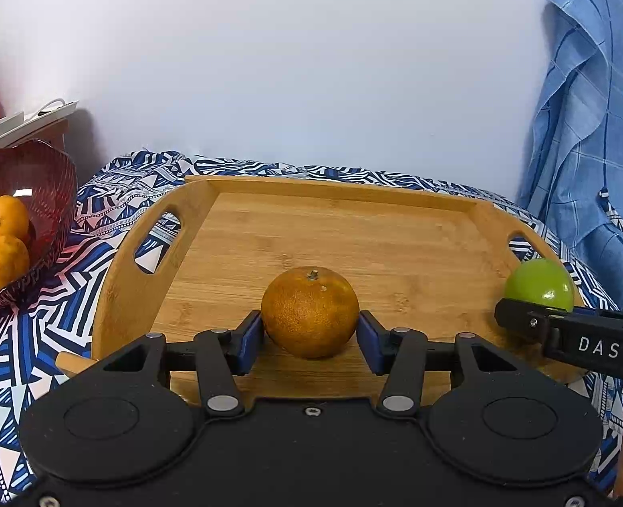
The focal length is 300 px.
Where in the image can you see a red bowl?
(37, 180)

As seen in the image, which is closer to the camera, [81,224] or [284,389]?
[284,389]

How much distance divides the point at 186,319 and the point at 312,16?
47.3cm

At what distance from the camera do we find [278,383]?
0.149m

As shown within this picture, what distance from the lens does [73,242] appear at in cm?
24.6

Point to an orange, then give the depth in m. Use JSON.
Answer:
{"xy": [311, 312], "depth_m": 0.133}

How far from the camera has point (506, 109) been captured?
0.454m

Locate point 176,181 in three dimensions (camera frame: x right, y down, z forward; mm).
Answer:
(-195, -102, 390)

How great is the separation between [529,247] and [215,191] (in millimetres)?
398

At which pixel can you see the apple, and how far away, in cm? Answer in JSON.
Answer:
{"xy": [540, 284], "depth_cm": 15.2}

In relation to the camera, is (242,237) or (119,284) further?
(242,237)

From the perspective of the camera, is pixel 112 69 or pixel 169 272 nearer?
pixel 169 272

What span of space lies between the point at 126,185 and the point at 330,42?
1.291ft

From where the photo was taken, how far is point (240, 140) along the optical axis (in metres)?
0.497

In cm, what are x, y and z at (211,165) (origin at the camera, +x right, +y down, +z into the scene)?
(-16.8, -14.7, 46.7)

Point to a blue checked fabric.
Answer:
[586,132]

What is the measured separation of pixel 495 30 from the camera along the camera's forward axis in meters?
0.359

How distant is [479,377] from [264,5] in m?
0.535

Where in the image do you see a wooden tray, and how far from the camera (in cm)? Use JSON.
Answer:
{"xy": [346, 236], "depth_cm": 26.9}

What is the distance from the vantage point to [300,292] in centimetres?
13.8

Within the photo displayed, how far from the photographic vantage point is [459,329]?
18.7 centimetres

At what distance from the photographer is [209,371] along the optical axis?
76 mm
